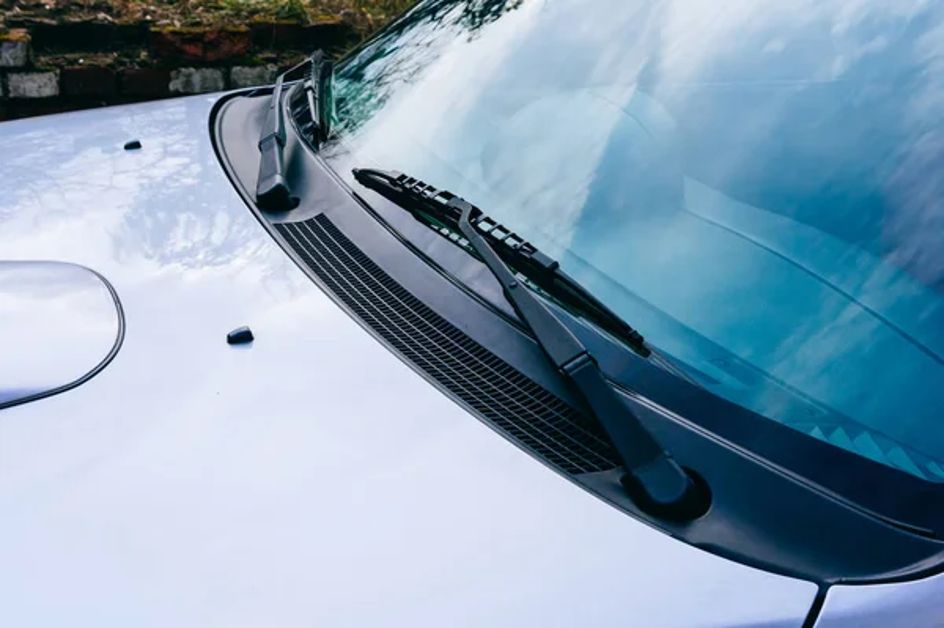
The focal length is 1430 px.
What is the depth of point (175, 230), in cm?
189.7
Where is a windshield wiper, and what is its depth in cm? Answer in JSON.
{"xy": [562, 354], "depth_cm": 160.4}
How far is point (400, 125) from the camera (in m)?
2.036
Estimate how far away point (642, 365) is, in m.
1.613
